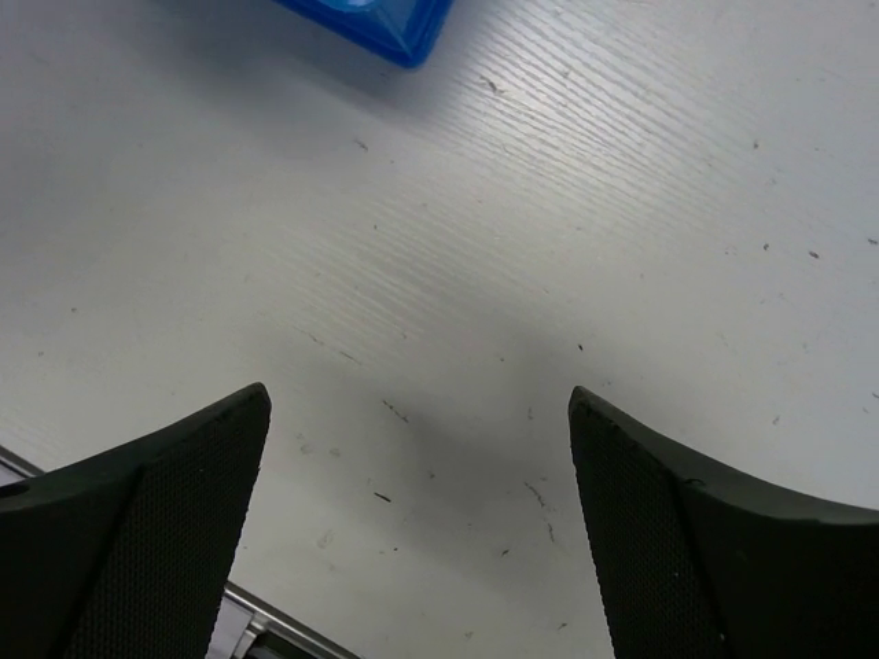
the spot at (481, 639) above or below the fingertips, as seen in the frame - Below.
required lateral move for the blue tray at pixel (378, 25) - Left.
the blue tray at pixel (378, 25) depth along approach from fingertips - 12.2 centimetres.
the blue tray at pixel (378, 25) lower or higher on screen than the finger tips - Higher.
